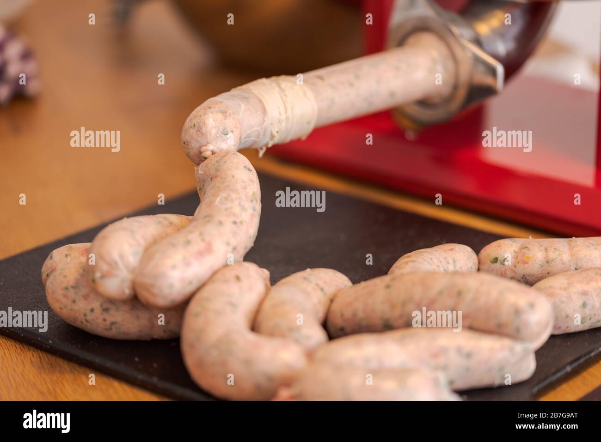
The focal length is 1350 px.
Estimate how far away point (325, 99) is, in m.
0.784
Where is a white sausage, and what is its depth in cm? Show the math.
Pixel: (205, 233)
Endpoints: (152, 304), (252, 166)
Apparent size = sqrt((252 - 152)**2 + (304 - 166)**2) = 170 px
True size ~ 8.0 cm
Distance = focal length * true size / apparent size = 1350 * 8.0 / 170 = 63.5 cm
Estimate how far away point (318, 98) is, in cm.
78.1
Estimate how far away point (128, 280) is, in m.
0.628
